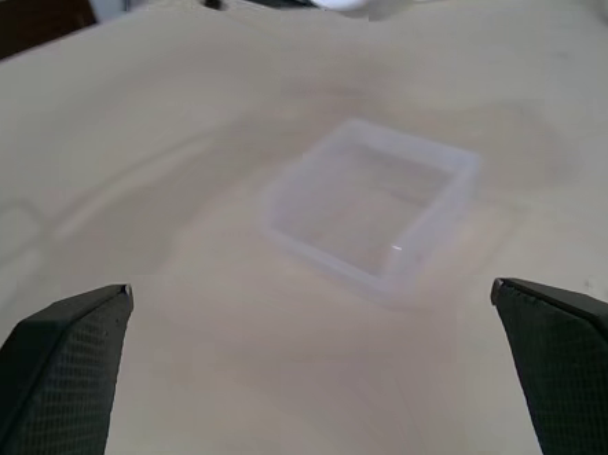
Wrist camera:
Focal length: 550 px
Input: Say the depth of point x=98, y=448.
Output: Looks like 0.079 meters.
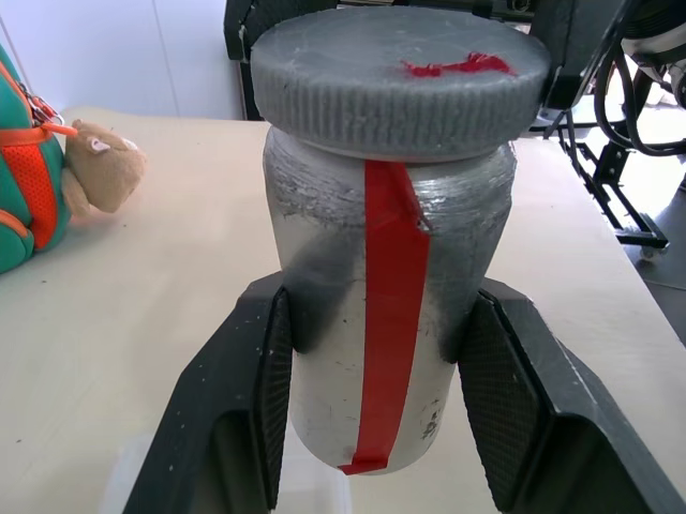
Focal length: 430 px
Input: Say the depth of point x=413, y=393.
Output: Looks like 0.089 meters.
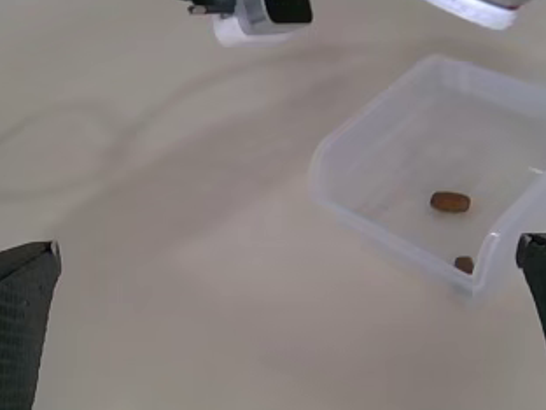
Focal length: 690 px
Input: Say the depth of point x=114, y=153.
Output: Looks like 0.463 meters.
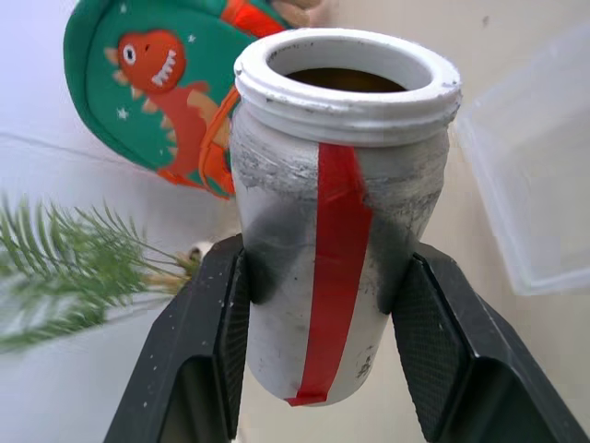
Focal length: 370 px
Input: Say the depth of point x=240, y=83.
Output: Looks like 0.065 meters.
